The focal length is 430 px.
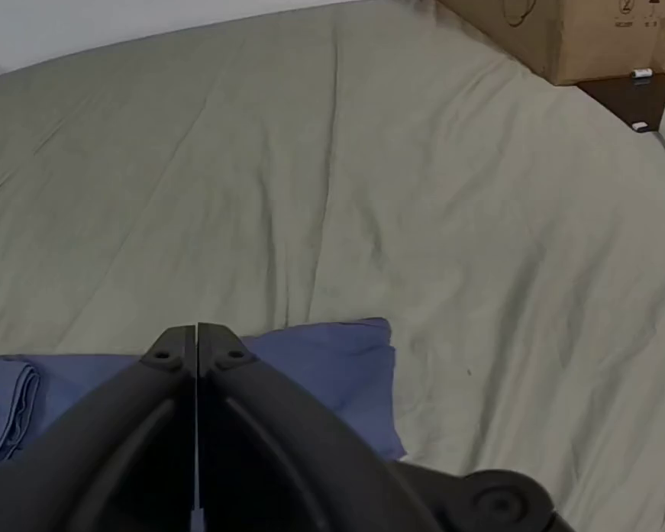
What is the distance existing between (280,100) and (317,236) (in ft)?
1.00

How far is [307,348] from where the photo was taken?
34.8cm

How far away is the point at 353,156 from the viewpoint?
0.53 metres

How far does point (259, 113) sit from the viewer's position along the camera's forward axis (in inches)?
24.29

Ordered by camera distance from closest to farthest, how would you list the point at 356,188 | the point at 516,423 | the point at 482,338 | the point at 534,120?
the point at 516,423
the point at 482,338
the point at 356,188
the point at 534,120

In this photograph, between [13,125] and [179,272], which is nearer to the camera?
[179,272]

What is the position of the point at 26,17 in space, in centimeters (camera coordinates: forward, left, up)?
(82.4, 81.4, 66.0)

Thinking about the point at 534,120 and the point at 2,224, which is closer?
the point at 2,224

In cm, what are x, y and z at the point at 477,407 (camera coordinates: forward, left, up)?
(32.7, -11.6, -11.2)

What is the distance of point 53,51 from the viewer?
0.92 metres

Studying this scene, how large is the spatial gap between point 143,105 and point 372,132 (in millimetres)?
404

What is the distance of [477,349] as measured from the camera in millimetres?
359

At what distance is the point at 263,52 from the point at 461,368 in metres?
0.71

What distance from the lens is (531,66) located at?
0.70m

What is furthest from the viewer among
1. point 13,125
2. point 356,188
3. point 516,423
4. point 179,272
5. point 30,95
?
point 30,95

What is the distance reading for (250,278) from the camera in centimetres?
41.2

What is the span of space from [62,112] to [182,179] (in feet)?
1.32

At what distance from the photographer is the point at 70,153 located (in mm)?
564

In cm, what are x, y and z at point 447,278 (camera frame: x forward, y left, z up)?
(40.8, -10.7, -1.5)

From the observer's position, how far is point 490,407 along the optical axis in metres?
0.33

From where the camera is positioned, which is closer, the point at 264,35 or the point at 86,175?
the point at 86,175

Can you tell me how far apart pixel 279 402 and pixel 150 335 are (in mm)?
322

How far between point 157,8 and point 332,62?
0.57m
